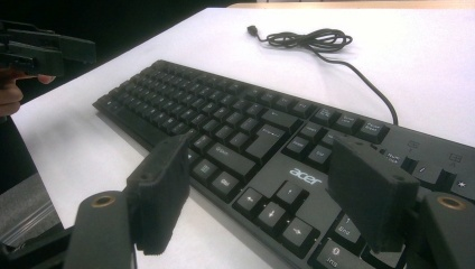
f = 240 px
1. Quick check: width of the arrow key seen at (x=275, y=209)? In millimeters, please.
16 mm
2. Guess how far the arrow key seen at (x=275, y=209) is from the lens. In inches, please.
6.1 in
